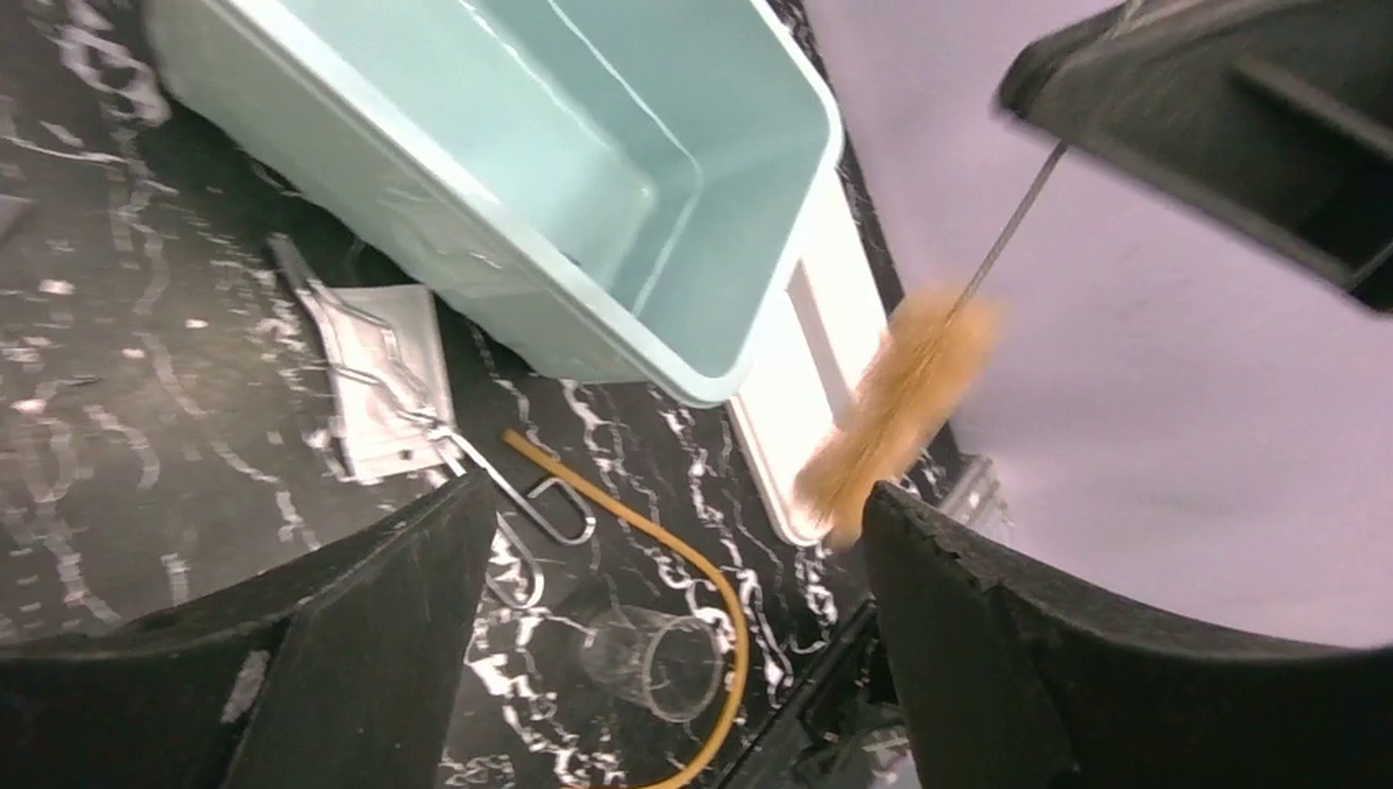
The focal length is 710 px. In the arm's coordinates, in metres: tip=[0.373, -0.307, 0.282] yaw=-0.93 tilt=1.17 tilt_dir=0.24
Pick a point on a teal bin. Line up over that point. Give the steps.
Teal bin: pixel (567, 148)
Spot straight below the gripper: (306, 491)
Gap right in the image ~ 0.136 m
Gap up in the image ~ 0.217 m
Image right, in the arm's axes = (cos(yaw), sin(yaw)) = (cos(-0.93), sin(-0.93)) = (0.598, -0.802)
Image up, in the arm's axes = (-sin(yaw), cos(yaw)) = (0.802, 0.598)
Move = gap right * image right + gap up * image up = 0.136 * (0.598, -0.802) + 0.217 * (0.802, 0.598) = (0.255, 0.021) m
Goal = tip + move = (0.373, -0.307) + (0.255, 0.021) = (0.628, -0.286) m
Length of the move = sqrt(0.255**2 + 0.021**2) = 0.256 m
Lined up before the move (within 0.02 m)? 0.256 >= 0.02, so no
